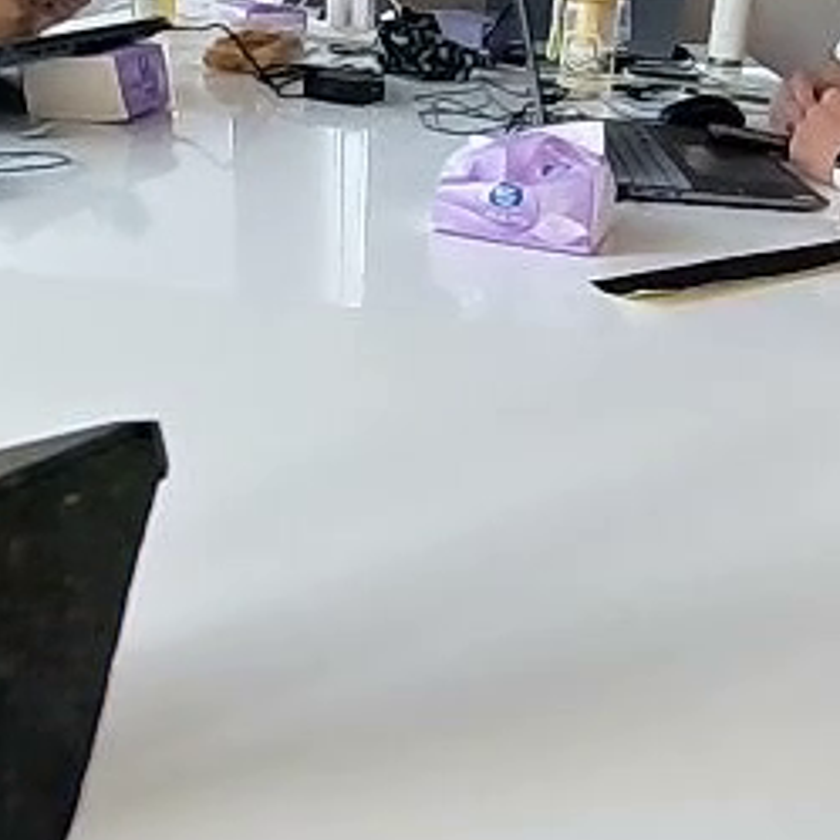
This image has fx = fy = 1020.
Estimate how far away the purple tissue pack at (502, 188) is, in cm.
71.2
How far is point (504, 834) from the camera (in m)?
0.26
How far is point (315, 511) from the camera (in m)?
0.39
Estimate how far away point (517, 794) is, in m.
0.27
